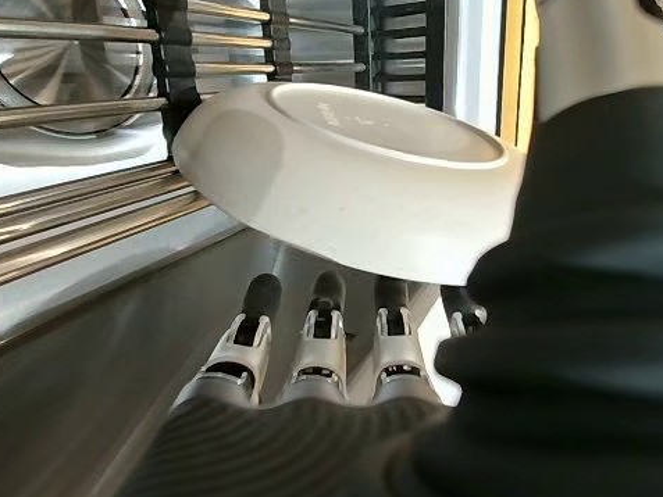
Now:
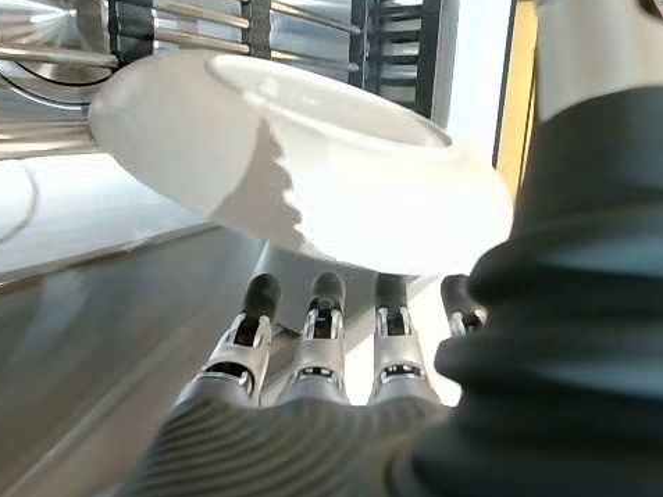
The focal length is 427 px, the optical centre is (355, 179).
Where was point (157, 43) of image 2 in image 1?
[199, 79]
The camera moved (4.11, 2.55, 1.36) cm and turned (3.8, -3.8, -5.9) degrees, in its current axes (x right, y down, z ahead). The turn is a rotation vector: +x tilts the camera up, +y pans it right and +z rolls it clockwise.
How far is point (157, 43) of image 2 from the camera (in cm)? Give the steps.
Same point in image 1: (199, 79)
Lens distortion: small
With the camera's turn undone = (199, 79) rotated by (-3.8, 3.8, 5.9) degrees = (241, 97)
Disparity in x = 241 - 157 = 84 px
Pixels from centre = 241 - 355 = -114 px
Depth = (focal length * move right - pixels from centre * move ahead) / disparity = (427 * 4.11 - (-114) * 1.36) / 84 = (1754.97 - (-155.04)) / 84 = 1910.01 / 84 = 22.7 cm
